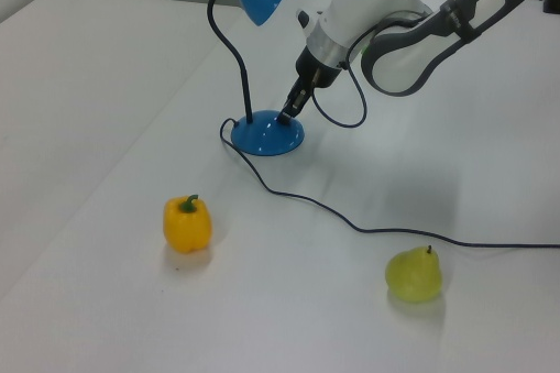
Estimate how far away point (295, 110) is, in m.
1.16
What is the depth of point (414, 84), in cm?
98.3
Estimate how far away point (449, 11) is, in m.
0.92
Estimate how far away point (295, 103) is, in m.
1.15
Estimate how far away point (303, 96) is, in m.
1.16
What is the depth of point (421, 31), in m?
0.94
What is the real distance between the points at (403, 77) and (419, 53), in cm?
4.2
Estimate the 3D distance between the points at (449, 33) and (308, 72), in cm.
27.0
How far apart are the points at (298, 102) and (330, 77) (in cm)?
7.0
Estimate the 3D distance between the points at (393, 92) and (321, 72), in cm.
16.0
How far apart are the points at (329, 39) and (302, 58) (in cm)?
8.0
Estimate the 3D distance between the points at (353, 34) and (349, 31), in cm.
1.0
